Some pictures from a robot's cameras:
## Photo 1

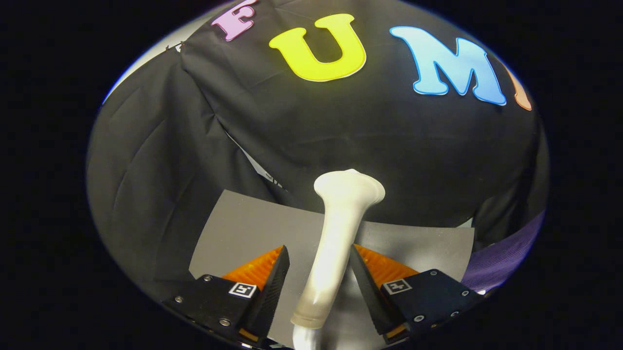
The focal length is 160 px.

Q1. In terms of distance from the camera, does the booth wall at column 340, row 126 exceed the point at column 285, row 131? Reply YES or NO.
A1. NO

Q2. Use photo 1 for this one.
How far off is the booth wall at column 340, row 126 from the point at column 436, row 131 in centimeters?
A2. 35.2

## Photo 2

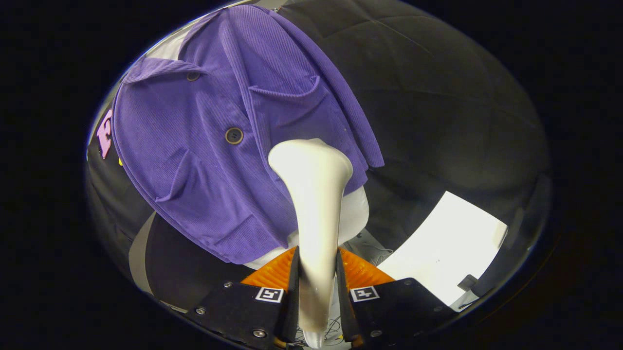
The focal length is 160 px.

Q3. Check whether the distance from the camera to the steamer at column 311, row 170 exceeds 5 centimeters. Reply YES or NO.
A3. YES

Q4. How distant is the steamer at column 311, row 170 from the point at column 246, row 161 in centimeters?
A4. 9.5

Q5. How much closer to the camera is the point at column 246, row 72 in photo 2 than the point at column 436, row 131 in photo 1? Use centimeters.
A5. 27.0

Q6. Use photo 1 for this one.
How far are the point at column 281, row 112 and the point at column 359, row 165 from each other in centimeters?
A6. 40.4

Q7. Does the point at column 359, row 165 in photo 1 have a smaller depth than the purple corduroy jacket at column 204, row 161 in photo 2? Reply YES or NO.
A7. NO

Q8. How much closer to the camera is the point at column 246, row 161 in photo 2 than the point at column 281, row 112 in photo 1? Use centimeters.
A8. 39.7

